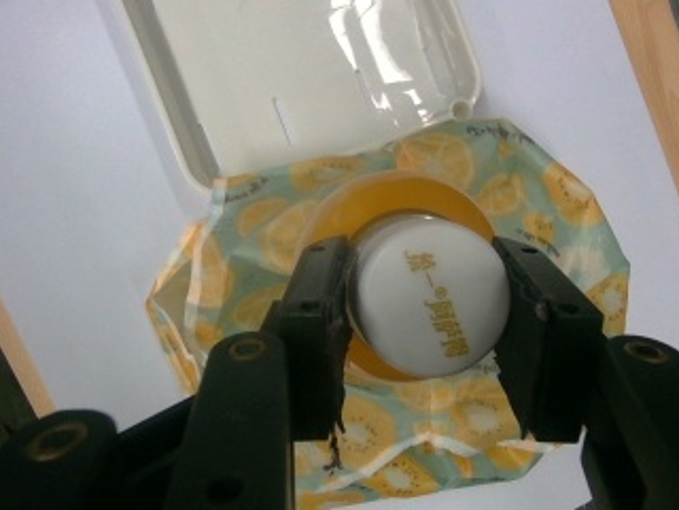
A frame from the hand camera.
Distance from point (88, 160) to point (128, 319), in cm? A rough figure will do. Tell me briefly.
Around 11 centimetres, point to point.
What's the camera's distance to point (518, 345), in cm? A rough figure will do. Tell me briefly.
Point (518, 345) sits about 9 centimetres away.
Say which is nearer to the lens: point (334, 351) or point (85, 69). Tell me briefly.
Point (334, 351), by the look of it.
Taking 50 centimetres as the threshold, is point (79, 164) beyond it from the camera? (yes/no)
No
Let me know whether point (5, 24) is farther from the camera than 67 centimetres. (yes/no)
No
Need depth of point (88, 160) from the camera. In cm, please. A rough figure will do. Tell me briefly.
Point (88, 160) sits about 32 centimetres away.
